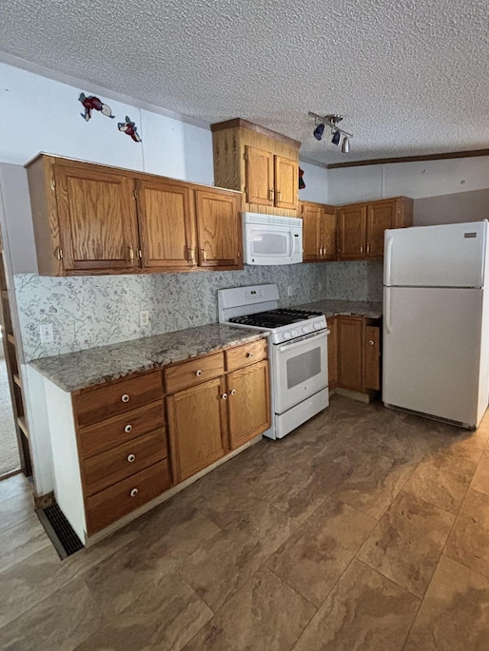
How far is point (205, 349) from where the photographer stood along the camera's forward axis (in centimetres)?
235

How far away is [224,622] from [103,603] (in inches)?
22.8

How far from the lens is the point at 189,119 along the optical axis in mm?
2649

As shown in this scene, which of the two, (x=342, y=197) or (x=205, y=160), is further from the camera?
(x=342, y=197)

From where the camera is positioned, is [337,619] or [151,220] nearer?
[337,619]

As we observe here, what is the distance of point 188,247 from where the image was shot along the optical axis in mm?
2473

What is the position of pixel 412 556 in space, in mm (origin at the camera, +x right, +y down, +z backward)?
(891, 1207, -1830)

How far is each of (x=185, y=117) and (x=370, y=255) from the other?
7.75 feet

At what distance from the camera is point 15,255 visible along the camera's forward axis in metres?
2.07

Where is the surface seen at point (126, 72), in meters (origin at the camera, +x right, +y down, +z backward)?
(-0.70, -1.51, -1.95)

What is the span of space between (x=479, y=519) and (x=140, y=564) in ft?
6.41

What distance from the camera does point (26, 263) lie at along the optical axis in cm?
210

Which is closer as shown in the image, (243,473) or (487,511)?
(487,511)

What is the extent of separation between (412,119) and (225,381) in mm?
2525

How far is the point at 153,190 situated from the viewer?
7.32ft

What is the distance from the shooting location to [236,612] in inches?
64.0

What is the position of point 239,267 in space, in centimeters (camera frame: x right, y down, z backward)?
(-4, -51, -286)

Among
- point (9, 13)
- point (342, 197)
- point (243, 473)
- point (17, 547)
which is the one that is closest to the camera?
point (9, 13)

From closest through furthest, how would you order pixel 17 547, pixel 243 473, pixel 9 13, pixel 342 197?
pixel 9 13, pixel 17 547, pixel 243 473, pixel 342 197

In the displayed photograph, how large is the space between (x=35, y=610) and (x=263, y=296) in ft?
9.00

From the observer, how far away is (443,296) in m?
2.87

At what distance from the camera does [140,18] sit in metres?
1.46

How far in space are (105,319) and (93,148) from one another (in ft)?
3.79
